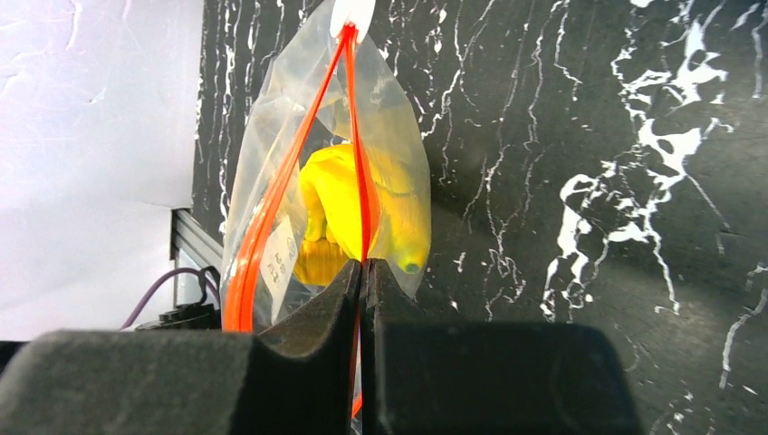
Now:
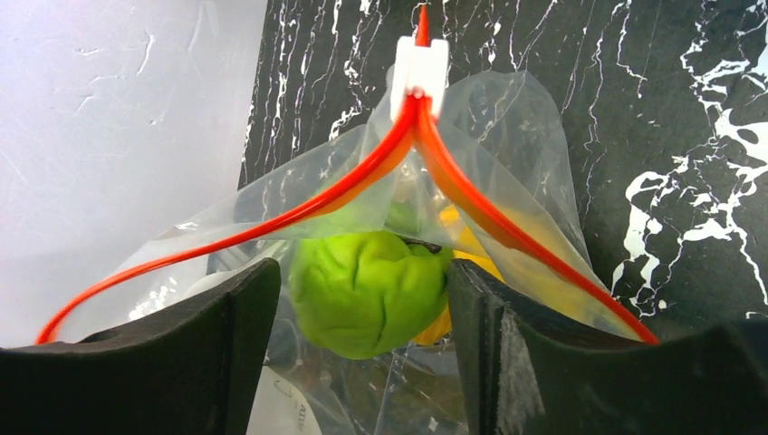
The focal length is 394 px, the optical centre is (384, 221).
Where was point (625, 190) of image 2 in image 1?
[560, 191]
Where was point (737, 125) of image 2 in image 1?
[657, 135]
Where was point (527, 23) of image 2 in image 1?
[471, 13]
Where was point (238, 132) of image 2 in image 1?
[189, 108]
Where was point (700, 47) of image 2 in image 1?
[629, 54]
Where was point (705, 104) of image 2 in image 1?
[631, 112]
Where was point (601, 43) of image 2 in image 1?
[541, 42]
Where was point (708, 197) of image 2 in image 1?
[630, 201]
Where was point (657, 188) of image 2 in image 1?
[588, 190]
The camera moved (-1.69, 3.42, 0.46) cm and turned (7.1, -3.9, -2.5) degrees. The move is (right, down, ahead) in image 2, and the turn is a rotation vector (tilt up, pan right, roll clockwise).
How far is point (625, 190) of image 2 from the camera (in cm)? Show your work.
In image 1: (560, 191)
Lens distortion: small
With the camera's turn undone = (560, 191) rotated by (-7.1, 3.9, 2.5) degrees = (593, 248)
Parallax in y = 248 - 190 = 58 px
Pixels from centre = 248 - 221 = 27 px
Depth = (focal length * move down - pixels from centre * move ahead) / parallax = (394 * 3.42 - 27 * 0.46) / 58 = (1347.48 - 12.42) / 58 = 1335.06 / 58 = 23.0 cm
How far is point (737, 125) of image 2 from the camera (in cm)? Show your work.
In image 1: (657, 135)
Lens distortion: small
With the camera's turn undone = (657, 135) rotated by (-7.1, 3.9, 2.5) degrees = (696, 195)
Parallax in y = 195 - 125 = 70 px
Pixels from centre = 195 - 221 = -26 px
Depth = (focal length * move down - pixels from centre * move ahead) / parallax = (394 * 3.42 - (-26) * 0.46) / 70 = (1347.48 - (-11.96)) / 70 = 1359.44 / 70 = 19.4 cm
